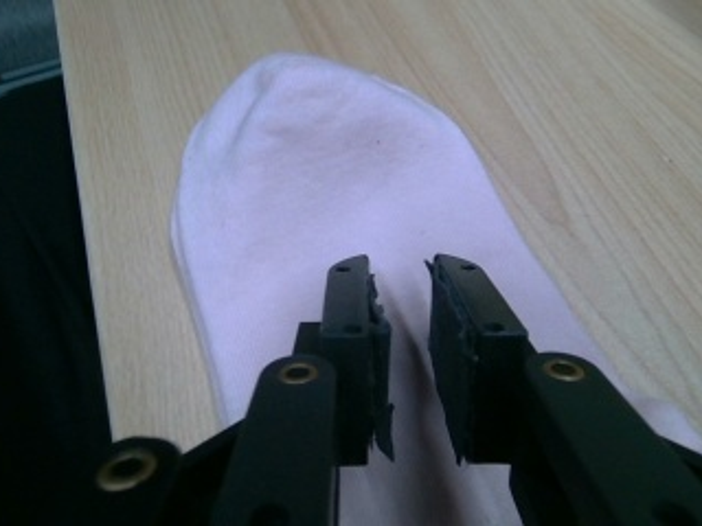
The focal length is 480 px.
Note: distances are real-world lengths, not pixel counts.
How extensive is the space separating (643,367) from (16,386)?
196 millimetres

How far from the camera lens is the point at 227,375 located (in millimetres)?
97

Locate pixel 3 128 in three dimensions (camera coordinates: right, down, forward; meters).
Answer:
(-0.169, -0.066, 0.234)

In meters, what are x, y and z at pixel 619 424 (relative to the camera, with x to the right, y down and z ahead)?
(0.031, 0.019, 0.054)

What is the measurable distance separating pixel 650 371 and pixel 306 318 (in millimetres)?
78

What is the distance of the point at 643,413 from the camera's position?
3.96 inches

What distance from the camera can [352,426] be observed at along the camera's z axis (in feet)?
0.224

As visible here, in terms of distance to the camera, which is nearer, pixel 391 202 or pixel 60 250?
pixel 391 202

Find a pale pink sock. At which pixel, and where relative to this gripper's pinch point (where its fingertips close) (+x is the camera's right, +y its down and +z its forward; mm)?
(316, 165), offset (-19, -30, 3)

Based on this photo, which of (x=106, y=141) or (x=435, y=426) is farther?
(x=106, y=141)

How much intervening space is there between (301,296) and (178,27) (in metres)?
0.133

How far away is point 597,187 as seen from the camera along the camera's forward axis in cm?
13.0

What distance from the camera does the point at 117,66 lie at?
0.169m

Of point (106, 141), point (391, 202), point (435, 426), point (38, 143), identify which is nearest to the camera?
point (435, 426)

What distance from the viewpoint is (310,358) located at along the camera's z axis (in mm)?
67

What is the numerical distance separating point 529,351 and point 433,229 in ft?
0.145

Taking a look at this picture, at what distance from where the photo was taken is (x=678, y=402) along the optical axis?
10.2 cm

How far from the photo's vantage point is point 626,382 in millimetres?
105
